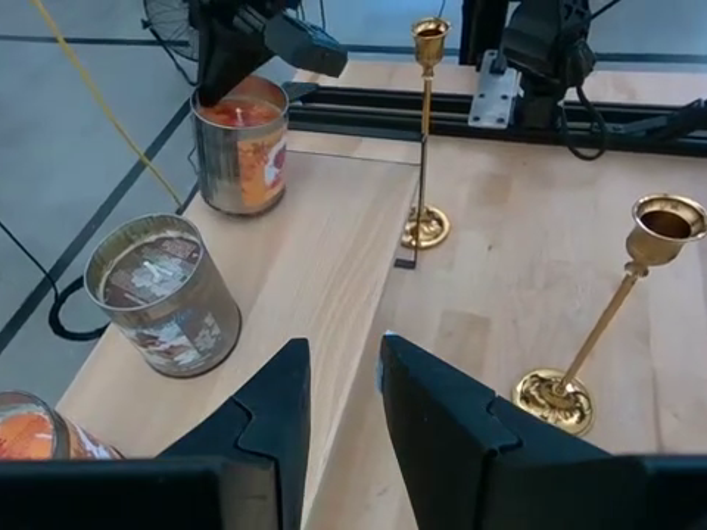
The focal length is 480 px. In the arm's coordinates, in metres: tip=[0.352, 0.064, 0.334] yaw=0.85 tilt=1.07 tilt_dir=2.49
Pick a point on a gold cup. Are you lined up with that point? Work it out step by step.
Gold cup: at (672, 220)
Where the gripper would land, going straight down: below the picture
Error right in the picture ≈ 0.174 m
Error up in the picture ≈ 0.123 m
Picture right, in the arm's axes = (cos(yaw), sin(yaw)) = (cos(0.85), sin(0.85)) = (0.660, 0.751)
Picture up, in the arm's axes = (-sin(yaw), cos(yaw)) = (-0.751, 0.660)
Move = error right × picture right + error up × picture up = 0.174 × (0.660, 0.751) + 0.123 × (-0.751, 0.660) = (0.022, 0.212) m
Target = tip + move = (0.352, 0.064) + (0.022, 0.212) = (0.374, 0.276) m
Length of the move = √(0.022² + 0.212²) = 0.213 m
Lined up (within 0.02 m)? 0.213 ≥ 0.02, so no
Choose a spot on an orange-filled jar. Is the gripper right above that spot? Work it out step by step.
Orange-filled jar: at (240, 127)
Where the gripper would land, going straight down: below the picture
Error right in the picture ≈ -0.064 m
Error up in the picture ≈ 0.254 m
Picture right, in the arm's axes = (cos(yaw), sin(yaw)) = (cos(0.85), sin(0.85)) = (0.660, 0.751)
Picture up, in the arm's axes = (-sin(yaw), cos(yaw)) = (-0.751, 0.660)
Move = error right × picture right + error up × picture up = -0.064 × (0.660, 0.751) + 0.254 × (-0.751, 0.660) = (-0.233, 0.120) m
Target = tip + move = (0.352, 0.064) + (-0.233, 0.120) = (0.119, 0.184) m
Length of the move = √((-0.233)² + 0.120²) = 0.262 m
Lined up (within 0.02 m)? 0.262 ≥ 0.02, so no
